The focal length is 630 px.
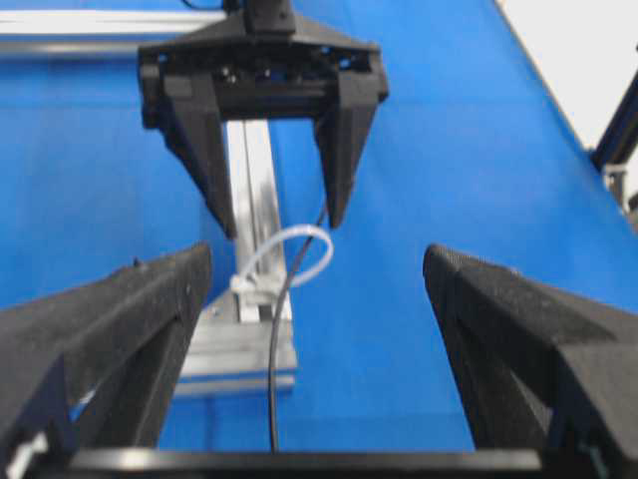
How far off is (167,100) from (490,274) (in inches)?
8.17

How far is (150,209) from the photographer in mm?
425

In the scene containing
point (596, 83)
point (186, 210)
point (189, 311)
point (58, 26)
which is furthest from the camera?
point (596, 83)

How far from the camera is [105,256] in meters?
0.394

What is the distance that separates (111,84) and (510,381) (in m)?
0.464

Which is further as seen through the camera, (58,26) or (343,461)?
(58,26)

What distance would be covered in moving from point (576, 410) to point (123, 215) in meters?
0.375

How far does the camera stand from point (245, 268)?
1.138 feet

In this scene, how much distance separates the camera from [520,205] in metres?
0.470

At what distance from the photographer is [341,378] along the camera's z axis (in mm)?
361

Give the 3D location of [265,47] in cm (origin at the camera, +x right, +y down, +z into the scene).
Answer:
(-2.1, -9.2, 31.0)

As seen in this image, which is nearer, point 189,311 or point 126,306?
point 126,306

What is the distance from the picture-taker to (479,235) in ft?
1.466

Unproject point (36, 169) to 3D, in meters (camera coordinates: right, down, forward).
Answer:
(-0.189, -0.046, 0.442)

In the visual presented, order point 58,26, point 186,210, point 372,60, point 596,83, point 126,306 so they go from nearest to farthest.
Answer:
1. point 126,306
2. point 372,60
3. point 186,210
4. point 58,26
5. point 596,83

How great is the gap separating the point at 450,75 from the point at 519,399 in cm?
49.7

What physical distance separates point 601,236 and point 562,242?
3.3cm

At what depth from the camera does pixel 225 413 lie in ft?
1.107

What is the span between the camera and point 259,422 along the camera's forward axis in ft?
1.103

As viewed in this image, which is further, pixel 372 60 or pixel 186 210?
pixel 186 210

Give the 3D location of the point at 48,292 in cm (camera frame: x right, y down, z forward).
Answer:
(-15.3, 3.4, 37.3)

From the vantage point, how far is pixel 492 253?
1.430 feet
